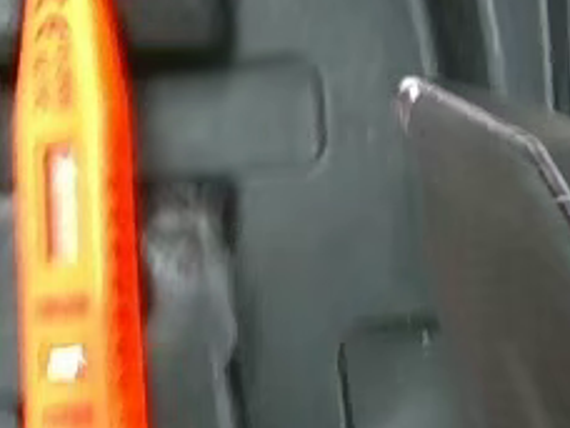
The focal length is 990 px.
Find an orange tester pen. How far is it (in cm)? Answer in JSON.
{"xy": [63, 271], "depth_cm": 14.8}
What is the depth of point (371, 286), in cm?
16.3
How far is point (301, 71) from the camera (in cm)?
17.0
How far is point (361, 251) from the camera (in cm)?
16.4
